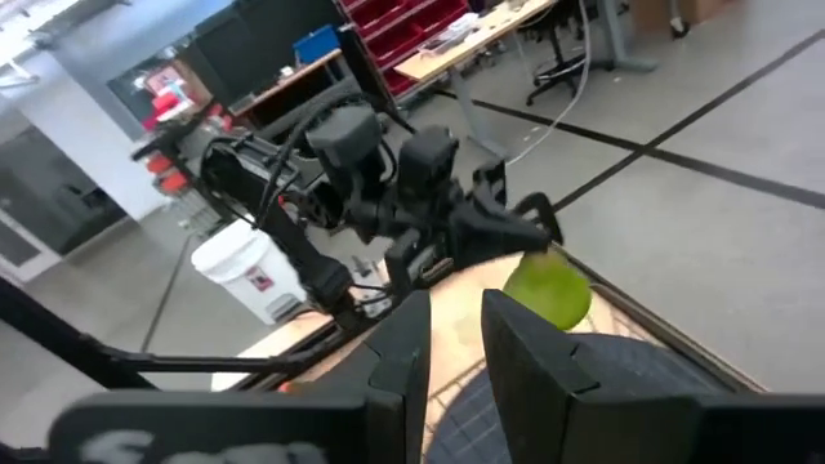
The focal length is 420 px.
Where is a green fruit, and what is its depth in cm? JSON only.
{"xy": [545, 284], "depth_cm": 34.6}
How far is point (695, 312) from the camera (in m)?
1.401
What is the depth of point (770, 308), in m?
1.298
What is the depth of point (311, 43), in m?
3.886
